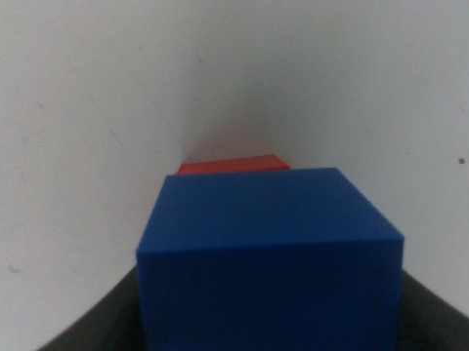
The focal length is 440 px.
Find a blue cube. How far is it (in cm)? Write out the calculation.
Location: (271, 248)
Endpoints: (137, 259), (401, 259)
Span in the image = 401 - 137 = 264 px
True span: about 5.5 cm
Depth = focal length * true span / span in the image = 440 * 5.5 / 264 = 9.2 cm
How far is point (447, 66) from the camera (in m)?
0.230
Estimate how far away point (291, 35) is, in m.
0.222
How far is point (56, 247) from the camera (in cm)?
22.9
